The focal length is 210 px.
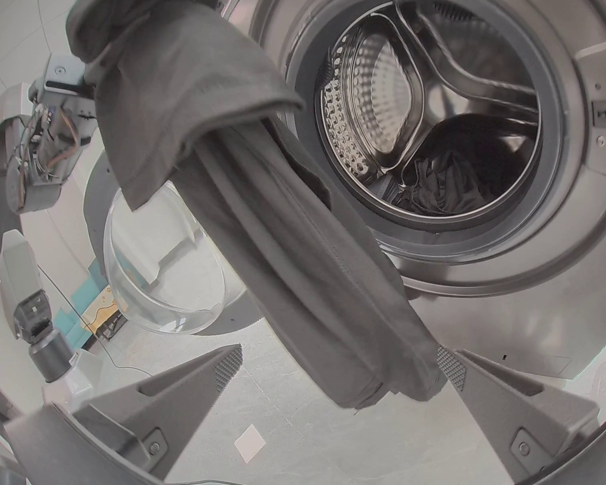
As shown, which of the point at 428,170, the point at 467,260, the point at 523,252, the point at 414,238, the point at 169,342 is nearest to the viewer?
the point at 523,252

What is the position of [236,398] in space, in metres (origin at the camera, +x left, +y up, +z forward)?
(0.223, -0.484, 0.558)

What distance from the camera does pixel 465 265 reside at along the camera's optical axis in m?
0.210

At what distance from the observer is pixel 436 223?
25.9 cm

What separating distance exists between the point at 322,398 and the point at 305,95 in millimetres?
613

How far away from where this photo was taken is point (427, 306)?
0.310 m

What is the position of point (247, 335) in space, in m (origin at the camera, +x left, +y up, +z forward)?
(0.226, -0.366, 0.787)

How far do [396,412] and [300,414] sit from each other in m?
0.234

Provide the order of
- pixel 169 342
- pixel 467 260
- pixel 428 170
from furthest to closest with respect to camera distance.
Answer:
pixel 169 342, pixel 428 170, pixel 467 260

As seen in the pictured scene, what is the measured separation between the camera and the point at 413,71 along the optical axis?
303 millimetres

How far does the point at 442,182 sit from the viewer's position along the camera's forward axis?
0.305 m

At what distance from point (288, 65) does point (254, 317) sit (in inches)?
17.02

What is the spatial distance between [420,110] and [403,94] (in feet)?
0.163

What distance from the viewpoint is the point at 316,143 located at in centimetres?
29.6

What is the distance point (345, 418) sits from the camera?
1.219 ft

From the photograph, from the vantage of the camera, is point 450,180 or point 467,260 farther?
point 450,180

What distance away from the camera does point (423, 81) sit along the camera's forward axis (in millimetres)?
306

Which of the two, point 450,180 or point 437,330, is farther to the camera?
point 437,330

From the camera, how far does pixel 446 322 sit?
11.73 inches

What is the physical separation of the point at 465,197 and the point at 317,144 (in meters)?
0.242

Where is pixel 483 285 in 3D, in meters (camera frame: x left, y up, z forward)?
(-0.228, -0.057, 0.204)

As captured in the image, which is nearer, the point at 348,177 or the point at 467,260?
the point at 467,260

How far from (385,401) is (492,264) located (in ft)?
1.213
